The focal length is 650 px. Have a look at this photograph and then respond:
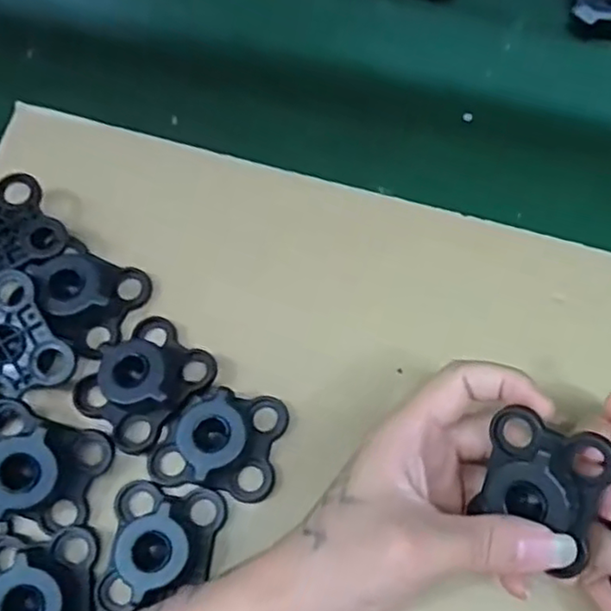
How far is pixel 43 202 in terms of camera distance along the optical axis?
36.3cm

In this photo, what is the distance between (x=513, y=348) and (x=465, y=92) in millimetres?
178

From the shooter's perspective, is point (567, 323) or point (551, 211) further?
point (551, 211)

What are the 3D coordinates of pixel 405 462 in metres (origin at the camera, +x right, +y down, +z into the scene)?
(0.039, 0.060, 0.239)

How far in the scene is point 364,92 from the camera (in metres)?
0.42

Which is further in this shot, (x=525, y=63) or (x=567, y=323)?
(x=525, y=63)

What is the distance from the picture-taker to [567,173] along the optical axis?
0.39 metres

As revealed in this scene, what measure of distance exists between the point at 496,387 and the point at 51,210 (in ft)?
0.81

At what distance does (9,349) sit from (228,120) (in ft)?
0.62

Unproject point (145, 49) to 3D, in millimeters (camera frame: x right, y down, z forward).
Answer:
(-98, -161, 446)

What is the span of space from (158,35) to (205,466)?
29.5 centimetres

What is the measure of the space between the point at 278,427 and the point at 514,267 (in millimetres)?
148

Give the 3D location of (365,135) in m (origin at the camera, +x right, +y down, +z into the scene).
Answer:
(0.040, -0.103, 0.408)

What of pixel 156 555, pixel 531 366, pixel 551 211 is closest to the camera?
pixel 156 555

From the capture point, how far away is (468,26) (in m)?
0.43

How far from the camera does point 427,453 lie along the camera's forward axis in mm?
246

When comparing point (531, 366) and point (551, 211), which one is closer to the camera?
point (531, 366)

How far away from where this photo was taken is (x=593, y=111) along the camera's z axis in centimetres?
40.6

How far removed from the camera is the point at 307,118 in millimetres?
416

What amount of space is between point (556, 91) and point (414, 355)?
0.689 feet

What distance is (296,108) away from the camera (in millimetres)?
419

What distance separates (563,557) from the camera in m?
0.21

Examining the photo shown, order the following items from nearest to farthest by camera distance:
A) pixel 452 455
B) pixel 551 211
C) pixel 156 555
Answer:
pixel 452 455 < pixel 156 555 < pixel 551 211
